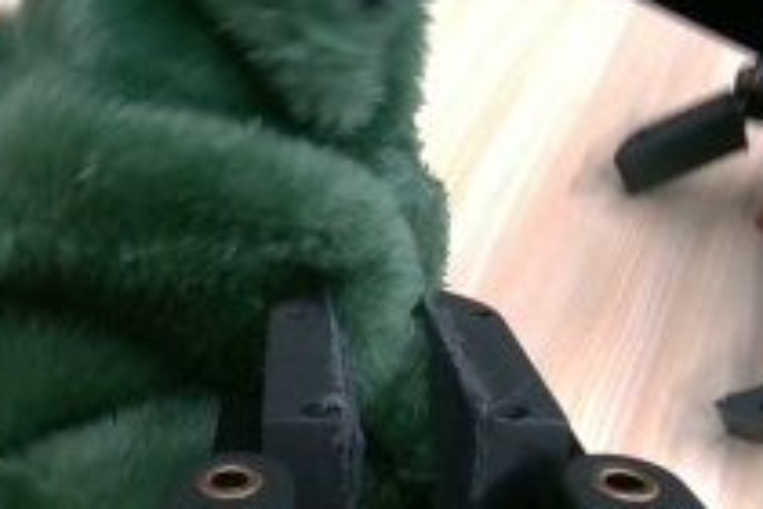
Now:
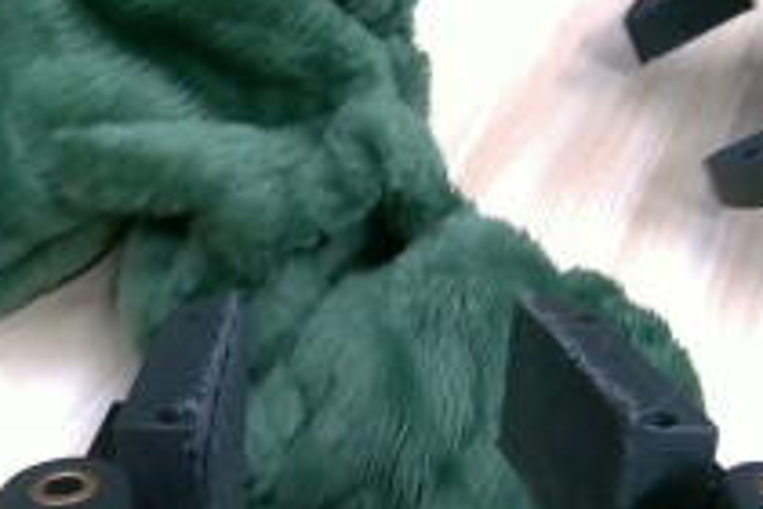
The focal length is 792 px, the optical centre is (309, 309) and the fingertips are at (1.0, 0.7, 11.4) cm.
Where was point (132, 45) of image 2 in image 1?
[28, 311]
